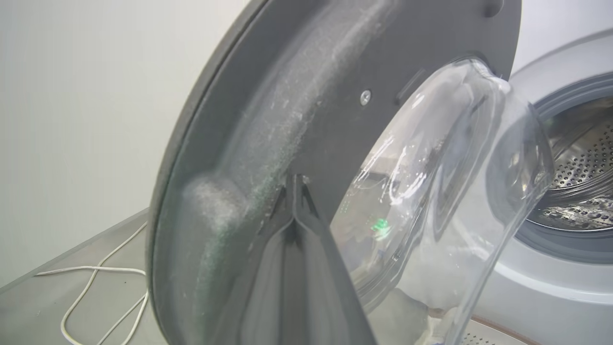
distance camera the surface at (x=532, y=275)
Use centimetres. That's 45.2 centimetres.
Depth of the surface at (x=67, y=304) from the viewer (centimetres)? 56.4 centimetres or so.
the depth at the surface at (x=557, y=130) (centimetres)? 35.7 centimetres.
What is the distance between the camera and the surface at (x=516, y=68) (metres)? Roughly 0.332 metres from the viewpoint.
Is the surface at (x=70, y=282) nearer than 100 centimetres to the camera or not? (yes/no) yes
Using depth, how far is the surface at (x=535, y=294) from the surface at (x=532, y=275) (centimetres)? That's roughly 4.1 centimetres.
